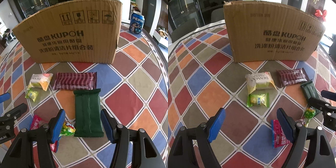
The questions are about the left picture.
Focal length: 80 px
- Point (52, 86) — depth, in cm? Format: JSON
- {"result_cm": 17.9}
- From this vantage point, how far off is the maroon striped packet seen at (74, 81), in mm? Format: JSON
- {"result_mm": 166}
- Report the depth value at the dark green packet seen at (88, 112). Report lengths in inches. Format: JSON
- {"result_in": 5.2}
